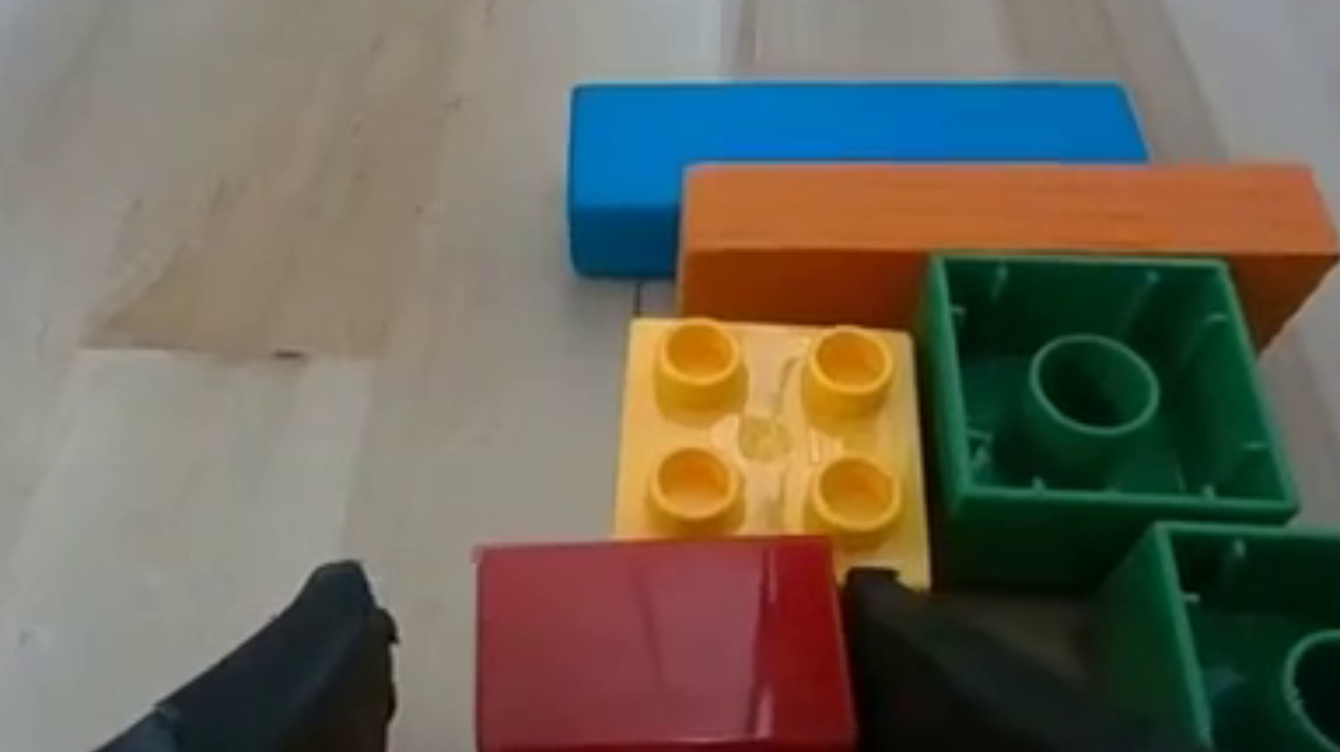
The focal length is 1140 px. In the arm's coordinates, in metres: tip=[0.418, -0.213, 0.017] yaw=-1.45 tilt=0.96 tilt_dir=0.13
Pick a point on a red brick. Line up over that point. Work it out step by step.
Red brick: at (659, 694)
Spot straight below the gripper: (615, 617)
Gap right in the picture ≈ 0.002 m
Gap up in the picture ≈ -0.013 m
Picture right, in the arm's axes = (cos(yaw), sin(yaw)) = (cos(-1.45), sin(-1.45)) = (0.121, -0.993)
Picture up, in the arm's axes = (-sin(yaw), cos(yaw)) = (0.993, 0.121)
Move = gap right * picture right + gap up * picture up = 0.002 * (0.121, -0.993) + (-0.013) * (0.993, 0.121) = (-0.013, -0.004) m
New position = tip + move = (0.418, -0.213) + (-0.013, -0.004) = (0.405, -0.217) m
Distance to move = sqrt((-0.013)^2 + (-0.004)^2) = 0.014 m
Lined up before the move (within 0.02 m)? 0.014 < 0.02, so yes
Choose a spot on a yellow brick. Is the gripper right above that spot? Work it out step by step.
Yellow brick: at (774, 438)
Spot straight below the gripper: (615, 617)
Gap right in the picture ≈ 0.018 m
Gap up in the picture ≈ 0.020 m
Picture right, in the arm's axes = (cos(yaw), sin(yaw)) = (cos(-1.45), sin(-1.45)) = (0.121, -0.993)
Picture up, in the arm's axes = (-sin(yaw), cos(yaw)) = (0.993, 0.121)
Move = gap right * picture right + gap up * picture up = 0.018 * (0.121, -0.993) + 0.020 * (0.993, 0.121) = (0.022, -0.015) m
New position = tip + move = (0.418, -0.213) + (0.022, -0.015) = (0.440, -0.228) m
Distance to move = sqrt(0.022^2 + (-0.015)^2) = 0.027 m
Lined up (within 0.02 m)? 0.027 >= 0.02, so no
